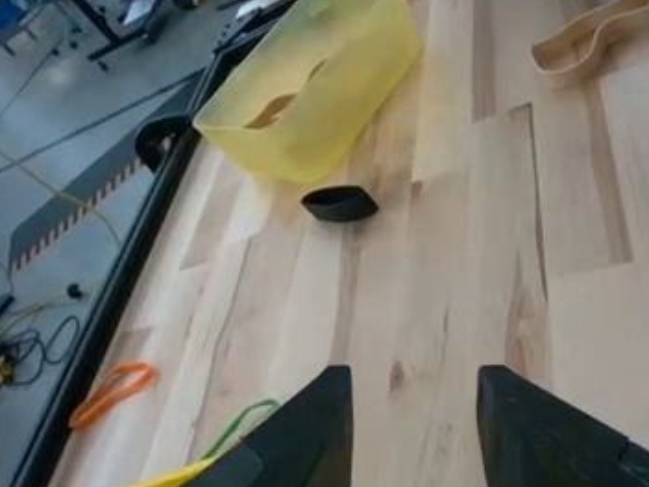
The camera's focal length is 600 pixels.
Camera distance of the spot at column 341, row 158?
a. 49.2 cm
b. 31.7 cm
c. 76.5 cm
a.
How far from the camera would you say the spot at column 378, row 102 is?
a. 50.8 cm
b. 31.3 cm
a.
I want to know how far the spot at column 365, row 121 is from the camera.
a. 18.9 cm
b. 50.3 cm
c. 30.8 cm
b.
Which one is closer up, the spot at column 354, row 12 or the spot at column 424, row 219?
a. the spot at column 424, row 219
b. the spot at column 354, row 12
a.
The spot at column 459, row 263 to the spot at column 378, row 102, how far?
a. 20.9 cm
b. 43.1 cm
a.
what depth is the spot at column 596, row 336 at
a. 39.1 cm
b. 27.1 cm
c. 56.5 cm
b.
